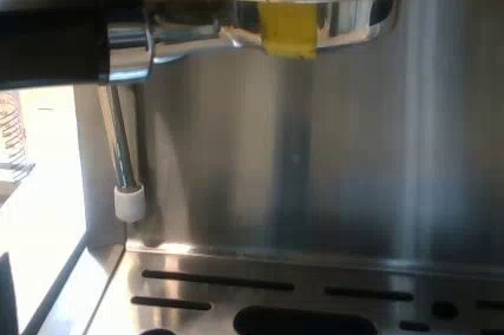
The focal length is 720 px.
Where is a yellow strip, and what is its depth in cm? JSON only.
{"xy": [275, 18], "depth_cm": 20.3}
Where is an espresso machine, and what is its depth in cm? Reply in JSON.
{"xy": [340, 148], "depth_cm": 29.5}
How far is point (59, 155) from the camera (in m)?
0.416
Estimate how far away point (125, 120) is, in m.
0.301
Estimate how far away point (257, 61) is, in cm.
28.2
